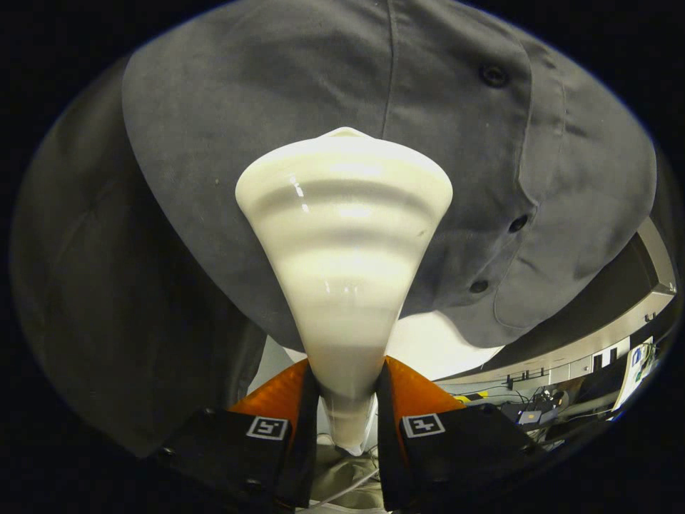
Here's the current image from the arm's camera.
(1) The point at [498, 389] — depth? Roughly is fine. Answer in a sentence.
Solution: The distance from the camera to the point at [498, 389] is 95 centimetres.
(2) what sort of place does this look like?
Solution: indoors, maybe a workshop or lab
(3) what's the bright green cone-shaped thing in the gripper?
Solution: it's white, not green
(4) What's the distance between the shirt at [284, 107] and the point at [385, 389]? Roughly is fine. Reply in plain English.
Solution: Straight-line distance, the shirt at [284, 107] to the point at [385, 389]: 17 centimetres.
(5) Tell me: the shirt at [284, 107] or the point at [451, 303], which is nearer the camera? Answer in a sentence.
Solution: For the shirt at [284, 107] versus the point at [451, 303], closer to the camera is the shirt at [284, 107].
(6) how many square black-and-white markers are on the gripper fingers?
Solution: there are two, one on each finger.
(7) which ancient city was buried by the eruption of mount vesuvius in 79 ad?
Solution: pompeii was buried by that eruption, along with nearby towns like herculaneum.
